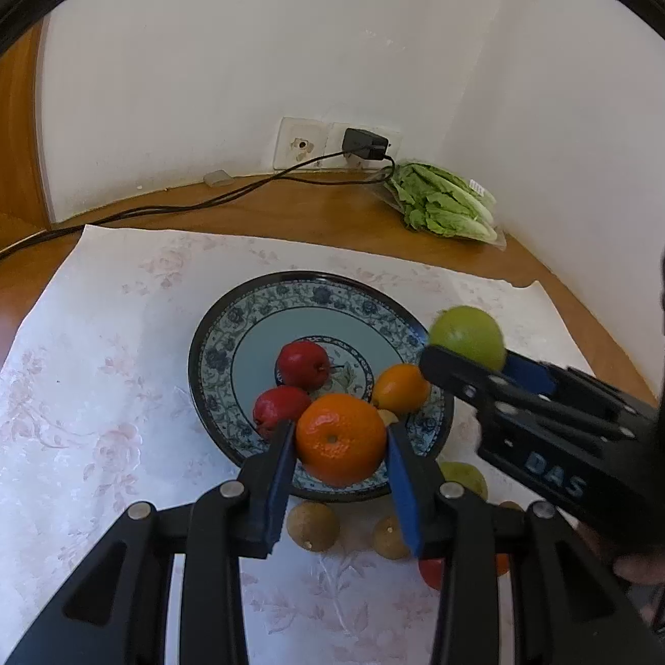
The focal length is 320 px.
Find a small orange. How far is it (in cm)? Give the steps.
Pixel: (400, 389)
Edges: (386, 369), (414, 412)
Span in pixels = √((414 - 386)² + (412 - 369)²) = 51 px
Physical span ≈ 3.2 cm
Distance = focal length × physical span / span in pixels = 320 × 3.2 / 51 = 20.1 cm
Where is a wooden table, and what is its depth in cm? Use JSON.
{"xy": [300, 215], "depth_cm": 35.3}
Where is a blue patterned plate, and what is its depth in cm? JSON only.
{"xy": [228, 353], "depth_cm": 19.4}
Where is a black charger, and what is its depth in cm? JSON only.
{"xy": [364, 143], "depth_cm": 40.6}
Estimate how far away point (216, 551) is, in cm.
5.5
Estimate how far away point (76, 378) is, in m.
0.155
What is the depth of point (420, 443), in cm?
18.5
